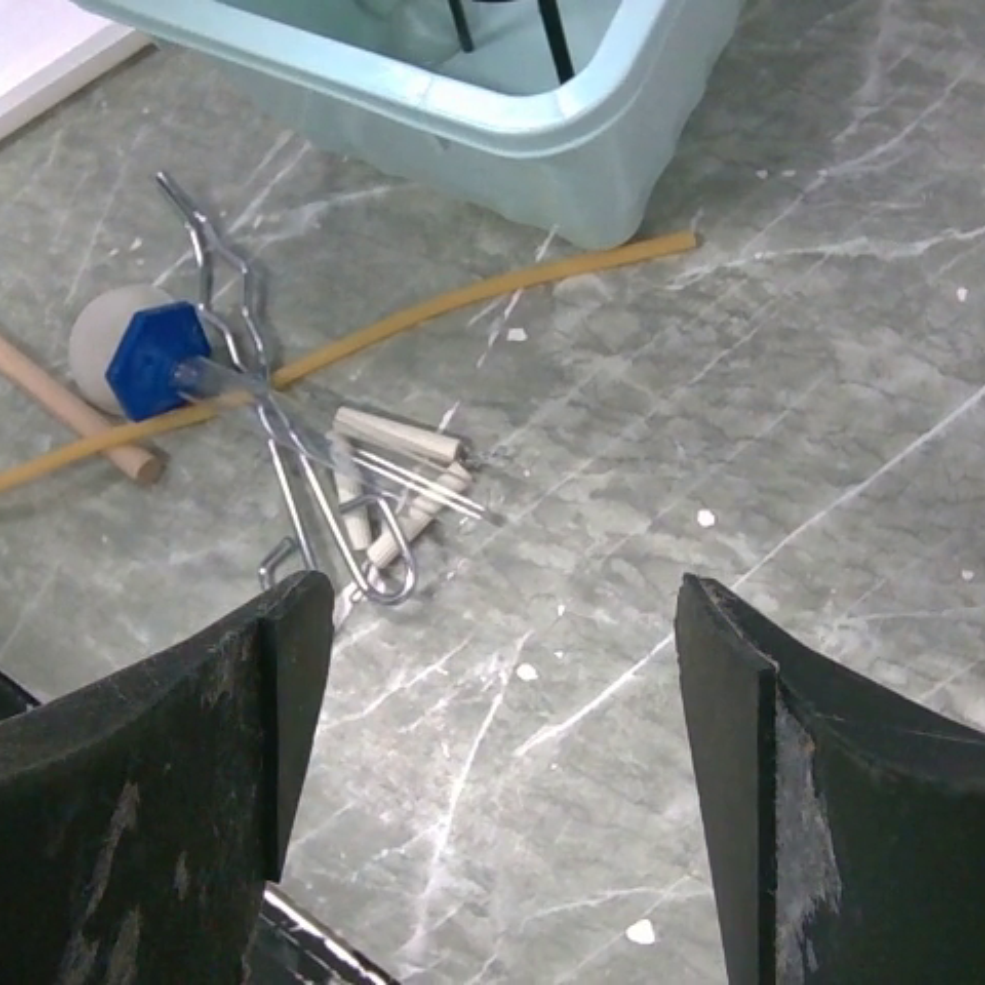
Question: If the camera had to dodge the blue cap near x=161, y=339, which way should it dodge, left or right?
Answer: right

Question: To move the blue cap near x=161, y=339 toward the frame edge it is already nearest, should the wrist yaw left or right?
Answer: right

